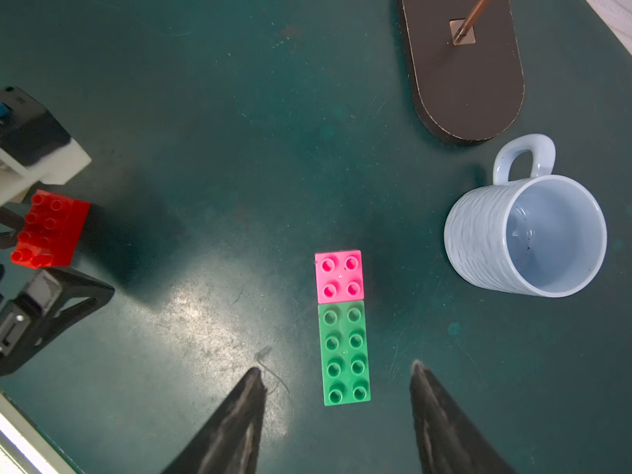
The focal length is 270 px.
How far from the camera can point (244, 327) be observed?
278mm

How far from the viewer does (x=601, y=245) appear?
20.2 cm

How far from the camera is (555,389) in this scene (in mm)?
285

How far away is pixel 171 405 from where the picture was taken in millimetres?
273

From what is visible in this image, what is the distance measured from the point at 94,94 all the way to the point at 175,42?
96mm

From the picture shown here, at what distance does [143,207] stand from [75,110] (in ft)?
0.378

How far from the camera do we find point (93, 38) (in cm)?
28.6

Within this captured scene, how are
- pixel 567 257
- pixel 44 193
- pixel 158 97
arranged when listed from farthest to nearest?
1. pixel 158 97
2. pixel 44 193
3. pixel 567 257

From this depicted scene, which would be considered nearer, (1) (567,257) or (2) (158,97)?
(1) (567,257)

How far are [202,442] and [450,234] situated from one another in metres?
0.264

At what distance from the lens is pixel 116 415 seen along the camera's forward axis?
0.892 feet

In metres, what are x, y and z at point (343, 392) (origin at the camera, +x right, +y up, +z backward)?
(0.018, -0.089, -0.164)

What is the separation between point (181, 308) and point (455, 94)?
1.167ft

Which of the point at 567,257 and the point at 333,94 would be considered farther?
the point at 333,94

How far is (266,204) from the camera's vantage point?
0.932ft

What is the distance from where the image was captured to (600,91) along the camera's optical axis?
0.300m

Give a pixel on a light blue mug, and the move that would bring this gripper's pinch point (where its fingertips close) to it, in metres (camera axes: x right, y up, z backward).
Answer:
[529, 238], offset (0.229, 0.048, -0.183)

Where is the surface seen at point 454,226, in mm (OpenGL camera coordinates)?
(141, 10, -262)
